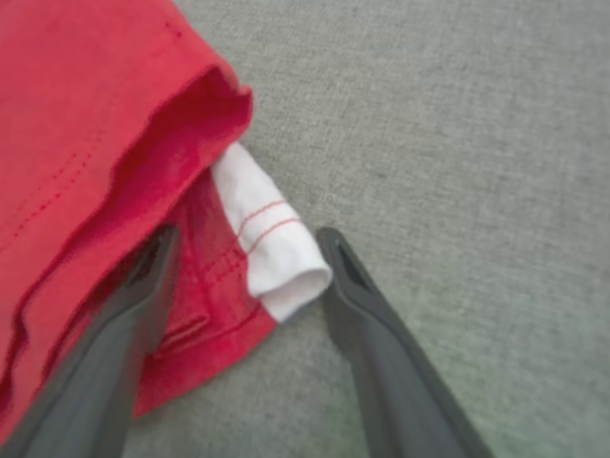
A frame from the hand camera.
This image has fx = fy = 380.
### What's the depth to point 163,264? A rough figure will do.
around 0.08 meters

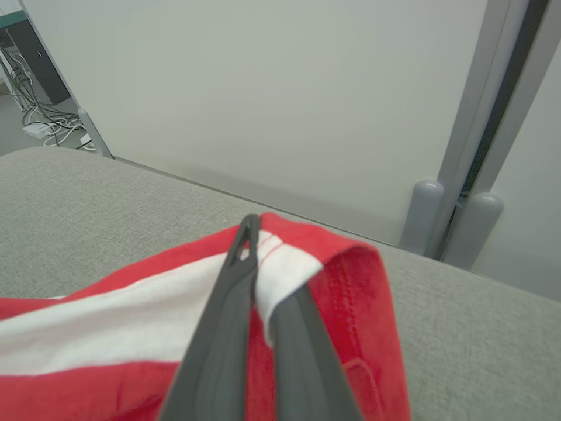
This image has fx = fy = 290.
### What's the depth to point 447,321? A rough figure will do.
around 0.17 meters

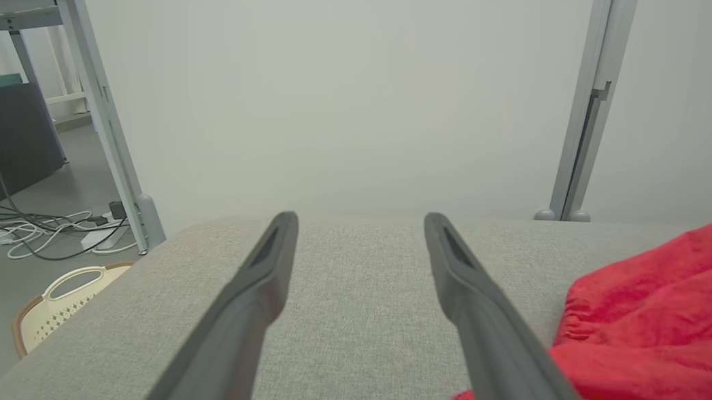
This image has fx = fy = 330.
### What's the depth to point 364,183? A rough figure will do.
around 0.76 meters

